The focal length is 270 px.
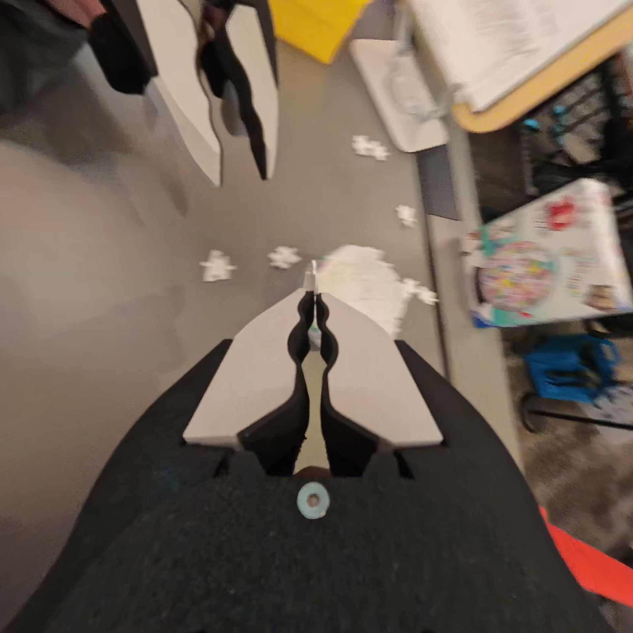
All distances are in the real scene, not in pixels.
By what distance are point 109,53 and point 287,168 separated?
0.853 feet

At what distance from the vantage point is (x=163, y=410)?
0.069m

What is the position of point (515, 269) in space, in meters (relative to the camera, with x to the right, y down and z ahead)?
(0.340, -0.080, 0.454)

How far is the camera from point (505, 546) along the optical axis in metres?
0.044

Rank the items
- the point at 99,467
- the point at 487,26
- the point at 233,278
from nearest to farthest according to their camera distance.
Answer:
1. the point at 99,467
2. the point at 233,278
3. the point at 487,26

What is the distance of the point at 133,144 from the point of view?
29.8cm

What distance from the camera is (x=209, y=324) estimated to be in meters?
0.304

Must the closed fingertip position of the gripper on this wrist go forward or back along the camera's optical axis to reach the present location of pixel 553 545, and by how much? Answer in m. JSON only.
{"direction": "back", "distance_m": 0.096}

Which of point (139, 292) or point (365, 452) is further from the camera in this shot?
point (139, 292)

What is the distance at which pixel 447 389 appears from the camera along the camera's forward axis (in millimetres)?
76

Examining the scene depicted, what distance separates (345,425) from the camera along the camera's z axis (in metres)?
0.067

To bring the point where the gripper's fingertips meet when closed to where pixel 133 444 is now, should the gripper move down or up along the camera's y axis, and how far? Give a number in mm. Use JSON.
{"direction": "down", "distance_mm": 40}

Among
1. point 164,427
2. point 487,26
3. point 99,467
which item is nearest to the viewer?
point 164,427

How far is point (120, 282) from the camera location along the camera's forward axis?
0.892 ft

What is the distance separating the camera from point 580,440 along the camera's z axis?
188.8cm

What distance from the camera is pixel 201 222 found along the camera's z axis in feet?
1.043

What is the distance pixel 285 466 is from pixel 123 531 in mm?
300

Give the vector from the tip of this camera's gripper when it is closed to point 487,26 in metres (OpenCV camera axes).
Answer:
(0.228, -0.376, 0.210)

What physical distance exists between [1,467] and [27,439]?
0.076ft

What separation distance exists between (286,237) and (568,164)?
3.347 meters

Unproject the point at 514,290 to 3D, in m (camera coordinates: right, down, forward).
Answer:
(0.340, -0.045, 0.456)

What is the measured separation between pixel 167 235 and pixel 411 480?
332mm

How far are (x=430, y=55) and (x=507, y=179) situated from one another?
2.237 m

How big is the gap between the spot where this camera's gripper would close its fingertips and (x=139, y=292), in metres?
0.229

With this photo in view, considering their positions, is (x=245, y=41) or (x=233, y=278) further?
(x=233, y=278)

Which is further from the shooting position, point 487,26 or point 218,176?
point 487,26

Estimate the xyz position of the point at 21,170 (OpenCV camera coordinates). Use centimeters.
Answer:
(-27.9, -13.8, 25.1)
